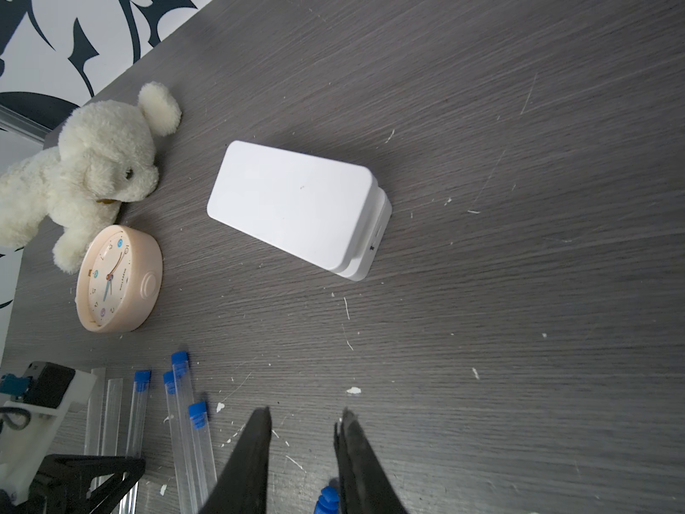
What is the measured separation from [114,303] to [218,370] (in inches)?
6.25

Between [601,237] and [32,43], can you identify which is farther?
[32,43]

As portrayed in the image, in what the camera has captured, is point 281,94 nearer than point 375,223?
No

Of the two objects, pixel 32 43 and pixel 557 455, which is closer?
pixel 557 455

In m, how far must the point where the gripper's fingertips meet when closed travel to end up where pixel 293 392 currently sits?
0.155

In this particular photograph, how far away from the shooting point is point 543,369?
0.175m

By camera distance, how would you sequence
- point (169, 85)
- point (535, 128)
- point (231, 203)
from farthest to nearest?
point (169, 85)
point (231, 203)
point (535, 128)

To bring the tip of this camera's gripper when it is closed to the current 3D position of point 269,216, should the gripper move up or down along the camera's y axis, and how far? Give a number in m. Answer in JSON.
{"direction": "up", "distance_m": 0.079}

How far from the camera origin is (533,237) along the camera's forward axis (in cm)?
18.9

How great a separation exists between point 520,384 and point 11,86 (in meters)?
0.951

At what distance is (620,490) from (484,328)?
0.087 metres

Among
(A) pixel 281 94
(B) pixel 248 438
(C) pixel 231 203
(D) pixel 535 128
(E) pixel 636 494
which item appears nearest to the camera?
(B) pixel 248 438

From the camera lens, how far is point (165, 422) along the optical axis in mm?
284

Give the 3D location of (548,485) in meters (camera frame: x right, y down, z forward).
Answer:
(0.108, 0.113, 0.164)

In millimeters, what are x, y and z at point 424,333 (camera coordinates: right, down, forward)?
(55, 49, 204)

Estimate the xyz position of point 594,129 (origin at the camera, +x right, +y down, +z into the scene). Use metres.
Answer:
(0.147, -0.070, 0.188)

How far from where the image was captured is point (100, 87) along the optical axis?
0.560m

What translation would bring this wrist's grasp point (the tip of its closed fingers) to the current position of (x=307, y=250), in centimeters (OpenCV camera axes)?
(-1.5, -5.5, 9.7)

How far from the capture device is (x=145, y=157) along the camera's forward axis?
333 millimetres

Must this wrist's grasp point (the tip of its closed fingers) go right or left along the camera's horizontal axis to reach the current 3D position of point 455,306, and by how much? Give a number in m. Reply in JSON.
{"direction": "right", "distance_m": 0.083}

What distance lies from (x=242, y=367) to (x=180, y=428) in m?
0.091

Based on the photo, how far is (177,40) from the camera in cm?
43.0

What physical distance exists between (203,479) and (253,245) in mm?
211

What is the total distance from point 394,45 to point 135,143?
0.984 ft

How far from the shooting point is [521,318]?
18.4 cm

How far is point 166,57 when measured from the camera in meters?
0.436

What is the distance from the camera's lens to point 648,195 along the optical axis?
172mm
